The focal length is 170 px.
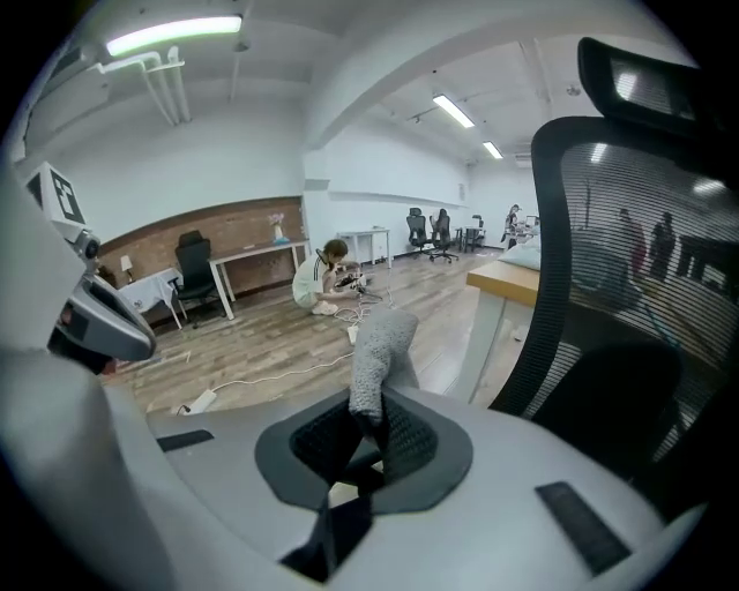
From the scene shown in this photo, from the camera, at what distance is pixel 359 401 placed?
8.5cm

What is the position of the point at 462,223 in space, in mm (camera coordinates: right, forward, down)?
(3188, 5382, -2583)

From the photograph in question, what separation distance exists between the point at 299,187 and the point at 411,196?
8.337 feet

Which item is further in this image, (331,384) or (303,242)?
(303,242)

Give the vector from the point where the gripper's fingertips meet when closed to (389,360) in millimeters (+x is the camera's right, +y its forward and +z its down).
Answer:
(19, -4, -14)

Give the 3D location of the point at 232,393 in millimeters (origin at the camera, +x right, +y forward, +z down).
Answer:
(-877, 854, 608)

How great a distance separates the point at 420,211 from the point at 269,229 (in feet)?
10.161

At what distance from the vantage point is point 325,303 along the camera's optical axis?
1774 mm

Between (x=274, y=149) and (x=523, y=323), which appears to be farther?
(x=274, y=149)

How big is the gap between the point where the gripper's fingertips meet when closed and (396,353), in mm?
29

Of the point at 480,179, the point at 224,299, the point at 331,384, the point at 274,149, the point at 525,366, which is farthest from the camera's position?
the point at 480,179

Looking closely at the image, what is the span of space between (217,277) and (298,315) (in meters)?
1.020

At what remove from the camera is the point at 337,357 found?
1179mm

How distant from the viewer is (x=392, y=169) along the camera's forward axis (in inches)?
123.31

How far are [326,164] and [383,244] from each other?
6.474ft

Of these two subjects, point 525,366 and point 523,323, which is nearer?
point 525,366

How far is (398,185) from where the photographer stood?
132.67 inches

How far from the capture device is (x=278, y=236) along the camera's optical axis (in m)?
2.183

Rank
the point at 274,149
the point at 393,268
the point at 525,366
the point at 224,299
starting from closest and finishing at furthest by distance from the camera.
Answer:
the point at 525,366
the point at 224,299
the point at 274,149
the point at 393,268

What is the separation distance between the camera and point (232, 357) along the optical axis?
116.7 cm

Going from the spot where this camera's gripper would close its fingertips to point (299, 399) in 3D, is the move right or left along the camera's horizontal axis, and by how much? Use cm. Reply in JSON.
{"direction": "left", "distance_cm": 2.8}

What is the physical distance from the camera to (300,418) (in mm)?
64

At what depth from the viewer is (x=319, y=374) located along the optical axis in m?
1.031

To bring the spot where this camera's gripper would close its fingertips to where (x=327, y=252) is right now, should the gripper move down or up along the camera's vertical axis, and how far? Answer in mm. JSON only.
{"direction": "up", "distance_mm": 468}

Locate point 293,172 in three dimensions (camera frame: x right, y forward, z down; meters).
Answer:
(-1.166, 2.190, -1.903)

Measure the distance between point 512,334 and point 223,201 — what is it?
11.848ft

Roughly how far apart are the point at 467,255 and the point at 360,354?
498.3cm
